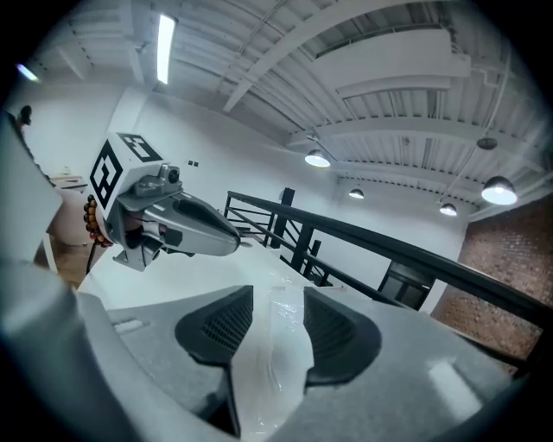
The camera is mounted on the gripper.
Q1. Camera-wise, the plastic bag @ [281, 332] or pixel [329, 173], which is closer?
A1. plastic bag @ [281, 332]

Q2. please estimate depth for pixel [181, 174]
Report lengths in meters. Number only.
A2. 2.41

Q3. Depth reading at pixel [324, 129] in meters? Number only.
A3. 2.62

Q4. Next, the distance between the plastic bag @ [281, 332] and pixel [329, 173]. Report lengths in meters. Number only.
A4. 5.99

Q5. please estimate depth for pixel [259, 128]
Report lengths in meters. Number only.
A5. 3.04

